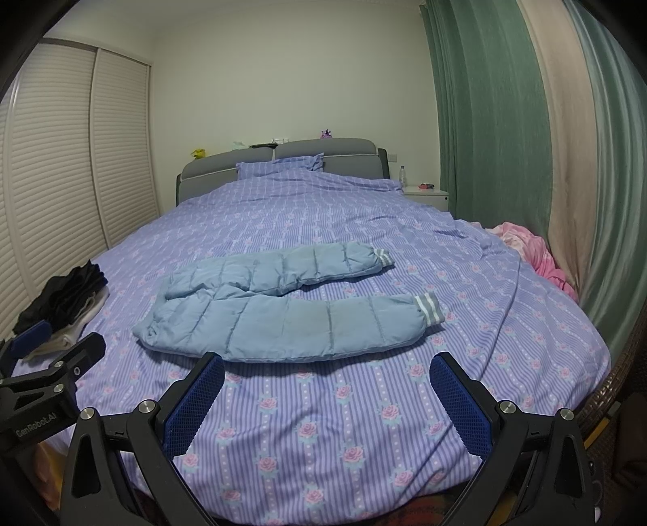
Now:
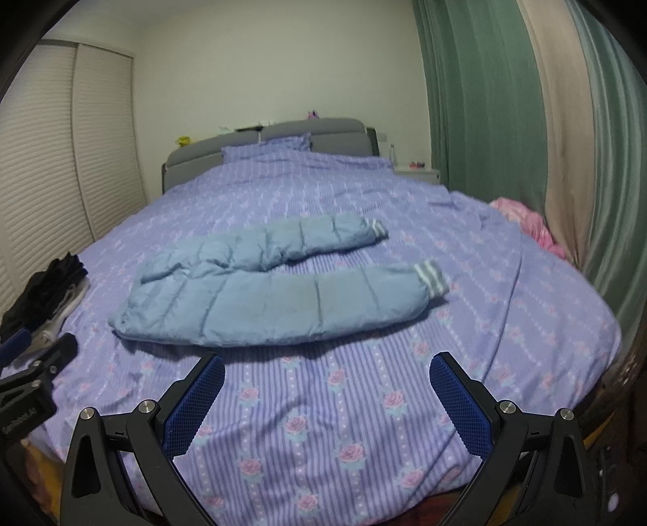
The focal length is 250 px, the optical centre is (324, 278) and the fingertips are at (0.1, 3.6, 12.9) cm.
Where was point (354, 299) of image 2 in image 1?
[361, 326]
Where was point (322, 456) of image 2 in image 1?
[328, 456]
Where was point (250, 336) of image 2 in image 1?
[271, 354]
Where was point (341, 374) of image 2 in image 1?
[347, 389]
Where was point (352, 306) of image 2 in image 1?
[359, 331]
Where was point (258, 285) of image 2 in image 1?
[276, 309]
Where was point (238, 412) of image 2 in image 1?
[258, 418]
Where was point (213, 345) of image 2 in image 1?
[237, 360]
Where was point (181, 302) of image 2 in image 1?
[207, 321]
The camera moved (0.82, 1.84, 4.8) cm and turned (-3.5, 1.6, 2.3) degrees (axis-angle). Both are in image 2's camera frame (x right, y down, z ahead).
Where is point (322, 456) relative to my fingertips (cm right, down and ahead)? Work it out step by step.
In image 1: (328, 456)
Lens distortion: too large to triangulate
Estimated depth ~ 18.2 cm
Right of the camera ~ -0.2 cm
Down from the camera ~ 15.9 cm
Offset = (right, down, depth) - fingertips = (-0.2, 15.9, 18.2) - (0.1, 3.6, 12.9) = (-0.3, 12.3, 5.3) cm
Between the fingers? no
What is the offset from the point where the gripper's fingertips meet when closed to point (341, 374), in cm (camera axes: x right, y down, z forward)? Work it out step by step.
In image 1: (347, 389)
Lens distortion: small
Without the rotation = (347, 389) rotated by (3.5, -1.6, -2.3) degrees = (344, 370)
Parallax in y = 370 - 374 = -4 px, too small to triangulate
Estimated depth ~ 24.6 cm
Right of the camera ~ 1.8 cm
Down from the camera ~ 10.1 cm
Offset = (right, down, depth) - fingertips = (1.8, 10.1, 24.6) - (0.1, 3.6, 12.9) = (1.7, 6.5, 11.7) cm
Between the fingers? no
